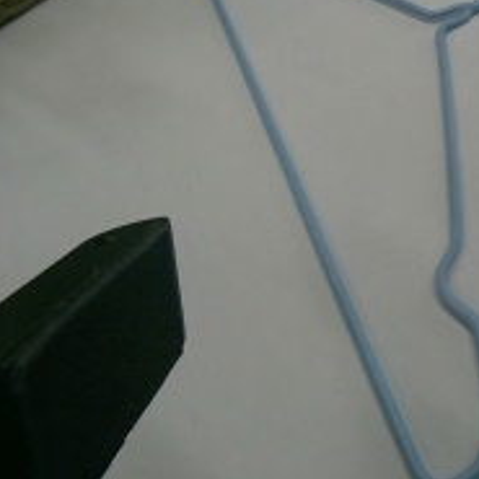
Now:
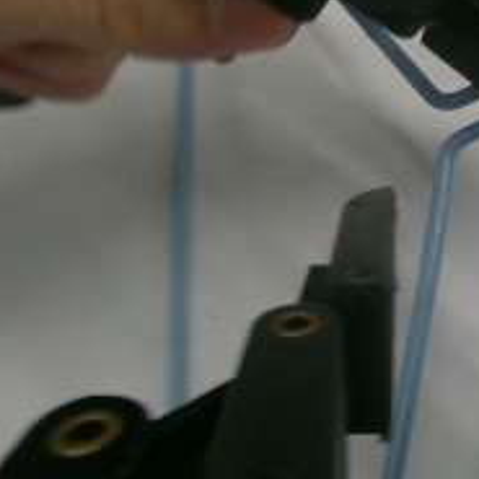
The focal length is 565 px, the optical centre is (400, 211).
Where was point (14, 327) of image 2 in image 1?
[123, 136]
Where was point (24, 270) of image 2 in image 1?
[126, 110]
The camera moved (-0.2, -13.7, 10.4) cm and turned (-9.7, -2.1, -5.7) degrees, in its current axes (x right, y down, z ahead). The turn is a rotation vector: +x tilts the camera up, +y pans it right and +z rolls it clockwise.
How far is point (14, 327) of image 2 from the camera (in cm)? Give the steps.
In image 1: (123, 136)
Lens distortion: small
Without the rotation = (123, 136) rotated by (9.7, 2.1, 5.7) degrees = (151, 10)
Parallax in y = 10 - 327 = -317 px
Pixels from centre = 10 - 211 = -201 px
Depth = (focal length * move down - pixels from centre * move ahead) / parallax = (565 * (-13.7) - (-201) * 10.4) / (-317) = (-7740.5 - (-2090.4)) / (-317) = -5650.1 / (-317) = 17.8 cm
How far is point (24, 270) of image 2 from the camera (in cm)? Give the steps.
In image 1: (126, 110)
Lens distortion: small
Without the rotation = (126, 110) rotated by (9.7, 2.1, 5.7) degrees = (155, -17)
Parallax in y = -17 - 270 = -287 px
Pixels from centre = -17 - 211 = -228 px
Depth = (focal length * move down - pixels from centre * move ahead) / parallax = (565 * (-13.7) - (-228) * 10.4) / (-287) = (-7740.5 - (-2371.2)) / (-287) = -5369.3 / (-287) = 18.7 cm
